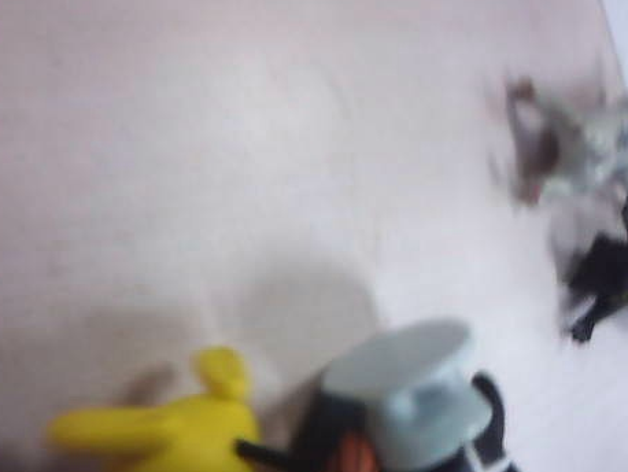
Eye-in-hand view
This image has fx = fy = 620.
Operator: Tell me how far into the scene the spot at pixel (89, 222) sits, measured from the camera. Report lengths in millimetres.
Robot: I'd estimate 104 millimetres.
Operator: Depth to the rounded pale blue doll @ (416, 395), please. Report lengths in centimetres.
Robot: Roughly 11.5 centimetres from the viewpoint.
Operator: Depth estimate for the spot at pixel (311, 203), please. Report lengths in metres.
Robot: Approximately 0.127 metres.
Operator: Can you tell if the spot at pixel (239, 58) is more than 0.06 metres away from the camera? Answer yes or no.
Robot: yes
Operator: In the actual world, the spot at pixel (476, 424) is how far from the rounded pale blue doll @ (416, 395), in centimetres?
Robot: Estimated: 1.3 centimetres.
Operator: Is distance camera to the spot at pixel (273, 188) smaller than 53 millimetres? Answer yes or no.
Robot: no
